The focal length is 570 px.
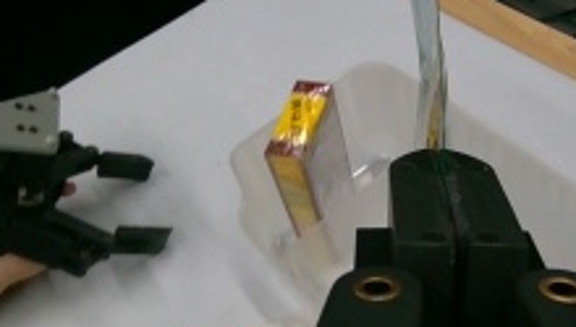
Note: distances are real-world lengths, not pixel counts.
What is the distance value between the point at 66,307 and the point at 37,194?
0.092 m

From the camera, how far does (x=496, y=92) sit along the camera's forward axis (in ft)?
1.532

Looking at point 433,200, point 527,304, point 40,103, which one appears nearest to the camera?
point 527,304

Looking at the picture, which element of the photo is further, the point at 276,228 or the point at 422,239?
the point at 276,228

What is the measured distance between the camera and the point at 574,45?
1.660 ft

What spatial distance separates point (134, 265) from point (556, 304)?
16.67 inches

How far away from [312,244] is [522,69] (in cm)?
25.7

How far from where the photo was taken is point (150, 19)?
1150 millimetres

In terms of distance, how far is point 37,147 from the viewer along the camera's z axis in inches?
15.07

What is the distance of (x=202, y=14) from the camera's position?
0.645 meters

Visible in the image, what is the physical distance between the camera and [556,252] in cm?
33.3

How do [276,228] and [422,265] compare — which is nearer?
[422,265]

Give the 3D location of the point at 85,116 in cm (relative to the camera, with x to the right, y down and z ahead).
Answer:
(-18.9, -4.4, 58.4)

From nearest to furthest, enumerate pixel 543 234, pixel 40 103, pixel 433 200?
pixel 433 200 → pixel 543 234 → pixel 40 103

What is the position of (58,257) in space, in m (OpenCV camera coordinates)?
(-0.147, 0.063, 0.403)

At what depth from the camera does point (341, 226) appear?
14.66 inches

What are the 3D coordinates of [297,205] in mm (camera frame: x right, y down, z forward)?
(7, 25, 348)

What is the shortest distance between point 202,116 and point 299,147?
24.4 cm

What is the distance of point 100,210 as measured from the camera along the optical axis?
0.502 metres

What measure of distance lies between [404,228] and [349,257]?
32.4 centimetres

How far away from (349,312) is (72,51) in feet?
3.607

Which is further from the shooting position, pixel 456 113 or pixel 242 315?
pixel 242 315

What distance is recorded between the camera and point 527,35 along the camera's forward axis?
52.7cm
